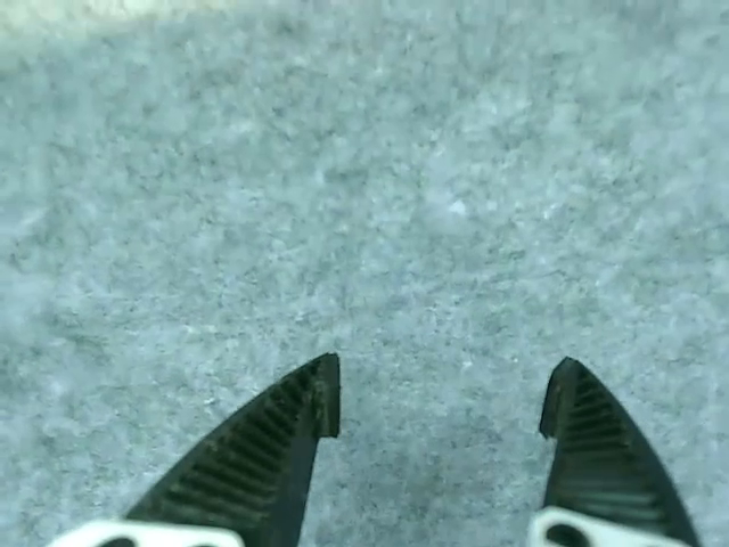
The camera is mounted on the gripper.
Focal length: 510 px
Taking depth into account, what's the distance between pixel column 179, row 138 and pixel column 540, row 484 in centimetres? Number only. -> 13.5
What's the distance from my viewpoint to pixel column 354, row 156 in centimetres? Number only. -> 12.2
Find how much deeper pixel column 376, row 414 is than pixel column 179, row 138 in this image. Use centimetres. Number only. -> 2.2
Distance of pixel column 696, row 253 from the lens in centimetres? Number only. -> 12.7
